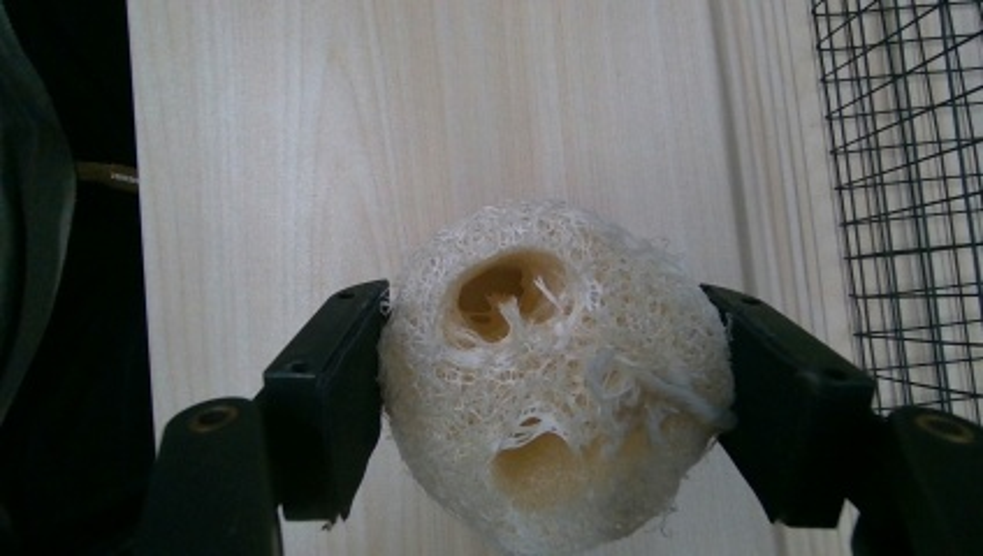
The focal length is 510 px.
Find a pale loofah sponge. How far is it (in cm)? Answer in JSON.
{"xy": [557, 383], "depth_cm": 7.8}
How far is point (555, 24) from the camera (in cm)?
18.3
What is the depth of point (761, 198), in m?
0.182
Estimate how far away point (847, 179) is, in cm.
18.3
